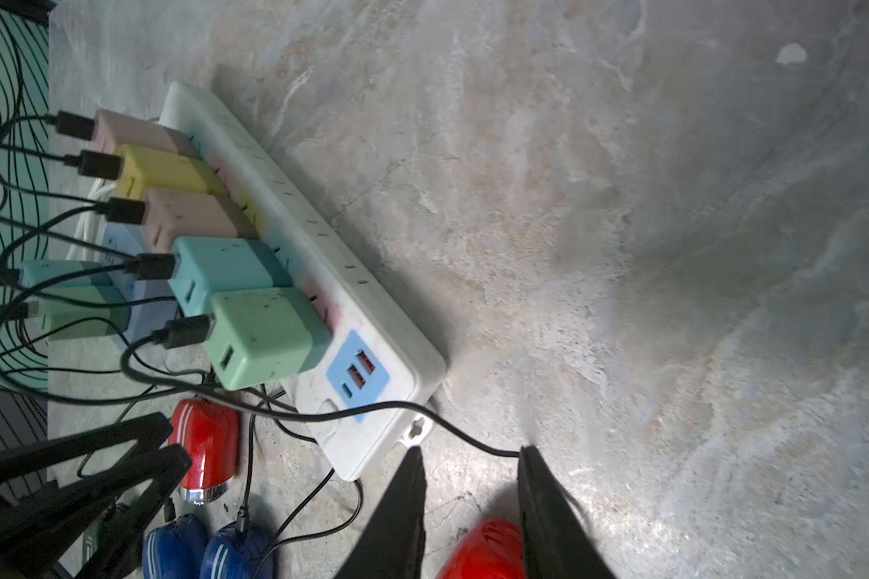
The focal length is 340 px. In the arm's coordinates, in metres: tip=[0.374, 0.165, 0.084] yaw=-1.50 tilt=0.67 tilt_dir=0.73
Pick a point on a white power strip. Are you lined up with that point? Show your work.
White power strip: at (381, 363)
Where the gripper would land if lowered straight down: (537, 392)
Error right in the image ~ -0.071 m
Error up in the image ~ 0.011 m
Image right, in the arm's axes = (cos(yaw), sin(yaw)) = (cos(-1.50), sin(-1.50)) = (0.071, -0.997)
Image up, in the arm's axes = (-sin(yaw), cos(yaw)) = (0.997, 0.071)
Move = error right * image right + error up * image up = -0.071 * (0.071, -0.997) + 0.011 * (0.997, 0.071) = (0.006, 0.072) m
Goal = tip + move = (0.374, 0.165) + (0.006, 0.072) = (0.380, 0.237) m
Distance to move = sqrt(0.006**2 + 0.072**2) = 0.072 m
Lined up (within 0.02 m)? 0.072 >= 0.02, so no
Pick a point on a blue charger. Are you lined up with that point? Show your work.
Blue charger: at (121, 237)
Where the gripper would land if lowered straight down: (537, 392)
Error right in the image ~ -0.367 m
Error up in the image ~ 0.087 m
Image right, in the arm's axes = (cos(yaw), sin(yaw)) = (cos(-1.50), sin(-1.50)) = (0.071, -0.997)
Image up, in the arm's axes = (-sin(yaw), cos(yaw)) = (0.997, 0.071)
Move = error right * image right + error up * image up = -0.367 * (0.071, -0.997) + 0.087 * (0.997, 0.071) = (0.061, 0.372) m
Goal = tip + move = (0.374, 0.165) + (0.061, 0.372) = (0.435, 0.537) m
Distance to move = sqrt(0.061**2 + 0.372**2) = 0.377 m
Lined up (within 0.02 m)? 0.377 >= 0.02, so no
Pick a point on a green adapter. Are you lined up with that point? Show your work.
Green adapter: at (270, 337)
Where the gripper would land if lowered straight down: (537, 392)
Error right in the image ~ -0.112 m
Error up in the image ~ 0.024 m
Image right, in the arm's axes = (cos(yaw), sin(yaw)) = (cos(-1.50), sin(-1.50)) = (0.071, -0.997)
Image up, in the arm's axes = (-sin(yaw), cos(yaw)) = (0.997, 0.071)
Move = error right * image right + error up * image up = -0.112 * (0.071, -0.997) + 0.024 * (0.997, 0.071) = (0.016, 0.113) m
Goal = tip + move = (0.374, 0.165) + (0.016, 0.113) = (0.390, 0.278) m
Distance to move = sqrt(0.016**2 + 0.113**2) = 0.114 m
Lined up (within 0.02 m)? 0.114 >= 0.02, so no
